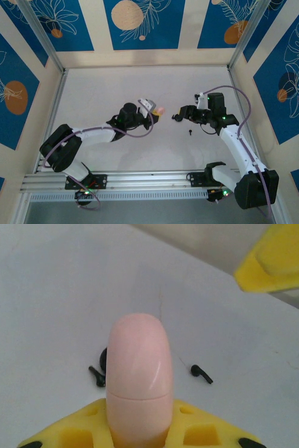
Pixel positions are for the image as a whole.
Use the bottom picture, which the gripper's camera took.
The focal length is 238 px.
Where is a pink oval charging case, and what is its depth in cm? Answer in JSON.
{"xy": [140, 381], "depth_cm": 6.4}
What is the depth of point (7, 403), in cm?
23.4
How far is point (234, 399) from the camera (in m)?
0.30
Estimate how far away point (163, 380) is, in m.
0.07
